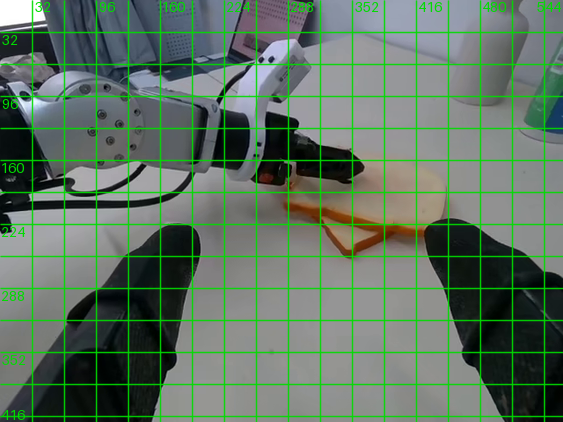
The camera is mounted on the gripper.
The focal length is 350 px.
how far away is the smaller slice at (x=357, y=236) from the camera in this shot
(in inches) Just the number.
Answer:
11.3
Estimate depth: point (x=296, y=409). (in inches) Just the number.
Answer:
7.7
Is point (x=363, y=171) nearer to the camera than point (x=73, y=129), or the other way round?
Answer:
point (x=73, y=129)
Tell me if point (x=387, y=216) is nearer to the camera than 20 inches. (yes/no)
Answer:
Yes.
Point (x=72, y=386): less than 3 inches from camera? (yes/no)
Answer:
Yes.
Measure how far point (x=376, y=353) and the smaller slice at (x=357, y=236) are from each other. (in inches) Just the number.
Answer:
3.8
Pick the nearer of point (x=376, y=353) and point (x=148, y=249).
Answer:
point (x=148, y=249)
